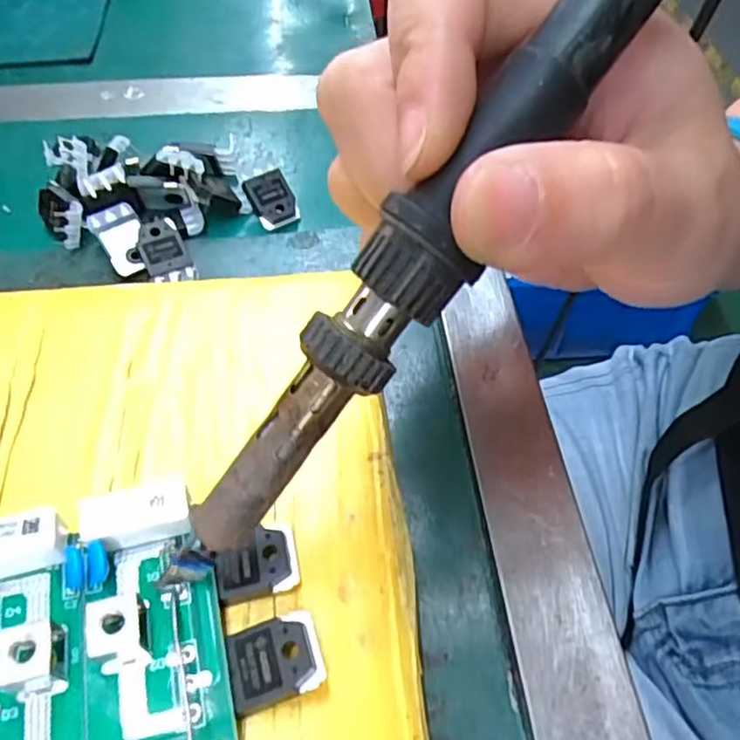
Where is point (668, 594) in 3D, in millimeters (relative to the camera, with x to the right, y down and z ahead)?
(138, 104, 309)

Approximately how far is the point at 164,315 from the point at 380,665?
0.389 ft

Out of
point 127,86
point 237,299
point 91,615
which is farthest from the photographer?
point 127,86

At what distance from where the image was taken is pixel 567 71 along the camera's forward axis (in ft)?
0.380

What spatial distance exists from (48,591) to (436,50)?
0.132 metres

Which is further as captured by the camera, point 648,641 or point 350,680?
point 648,641

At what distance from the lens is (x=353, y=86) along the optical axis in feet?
0.431

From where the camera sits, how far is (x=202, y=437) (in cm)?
17.4

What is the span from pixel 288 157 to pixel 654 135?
17.1 centimetres

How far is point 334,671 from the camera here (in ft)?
0.464

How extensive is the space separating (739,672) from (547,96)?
0.260 m

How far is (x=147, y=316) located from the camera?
203 millimetres

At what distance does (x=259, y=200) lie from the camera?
0.815 feet

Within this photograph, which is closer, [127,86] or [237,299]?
[237,299]

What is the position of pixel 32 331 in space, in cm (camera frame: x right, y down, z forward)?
(-9.9, -1.1, 19.7)

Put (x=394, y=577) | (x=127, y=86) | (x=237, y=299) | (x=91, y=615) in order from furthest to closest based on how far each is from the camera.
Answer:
1. (x=127, y=86)
2. (x=237, y=299)
3. (x=394, y=577)
4. (x=91, y=615)

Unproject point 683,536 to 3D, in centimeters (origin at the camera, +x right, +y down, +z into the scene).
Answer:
(14.8, 7.8, 31.5)

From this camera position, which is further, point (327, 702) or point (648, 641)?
point (648, 641)

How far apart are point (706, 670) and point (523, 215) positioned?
0.854ft

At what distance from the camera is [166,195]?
0.811 ft

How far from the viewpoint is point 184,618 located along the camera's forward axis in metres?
0.140

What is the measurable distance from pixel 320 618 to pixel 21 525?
2.63 inches

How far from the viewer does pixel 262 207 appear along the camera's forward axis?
0.248 m
